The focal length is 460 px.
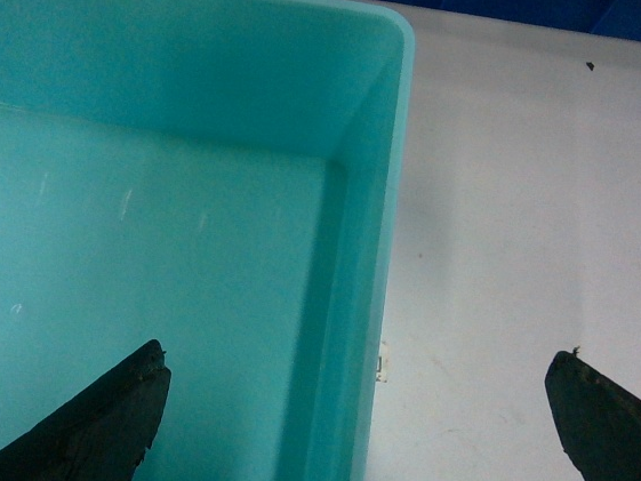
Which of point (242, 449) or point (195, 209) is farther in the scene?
point (195, 209)

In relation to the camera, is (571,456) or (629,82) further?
(629,82)

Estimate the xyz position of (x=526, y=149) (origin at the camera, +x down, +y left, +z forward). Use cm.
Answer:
(-5.2, -11.7, 26.5)

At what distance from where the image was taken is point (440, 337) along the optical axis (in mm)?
223

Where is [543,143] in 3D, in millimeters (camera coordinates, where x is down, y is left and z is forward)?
(-56, -128, 267)

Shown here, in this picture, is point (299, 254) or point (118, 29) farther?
point (299, 254)

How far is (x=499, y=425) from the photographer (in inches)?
8.29

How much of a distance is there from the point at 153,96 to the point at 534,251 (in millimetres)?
210

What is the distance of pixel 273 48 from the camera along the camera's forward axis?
186 millimetres

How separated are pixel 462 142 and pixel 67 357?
9.18 inches

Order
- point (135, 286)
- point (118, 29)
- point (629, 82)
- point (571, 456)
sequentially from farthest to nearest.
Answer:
1. point (629, 82)
2. point (135, 286)
3. point (118, 29)
4. point (571, 456)

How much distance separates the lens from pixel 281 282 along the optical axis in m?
0.232

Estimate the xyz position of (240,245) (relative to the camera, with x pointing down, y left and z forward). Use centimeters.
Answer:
(0.2, 4.1, 23.6)

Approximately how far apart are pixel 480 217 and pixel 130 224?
18.4cm

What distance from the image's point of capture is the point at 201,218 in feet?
0.786

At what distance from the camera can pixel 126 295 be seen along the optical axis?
0.732 feet

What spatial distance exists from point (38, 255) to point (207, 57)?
13.0 centimetres

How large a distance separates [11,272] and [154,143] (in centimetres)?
9.7

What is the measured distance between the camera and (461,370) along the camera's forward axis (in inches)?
8.59

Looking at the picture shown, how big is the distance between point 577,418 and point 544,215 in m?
0.183

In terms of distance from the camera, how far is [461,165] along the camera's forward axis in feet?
0.846

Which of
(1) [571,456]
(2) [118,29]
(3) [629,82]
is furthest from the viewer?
(3) [629,82]

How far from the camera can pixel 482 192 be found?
0.829ft
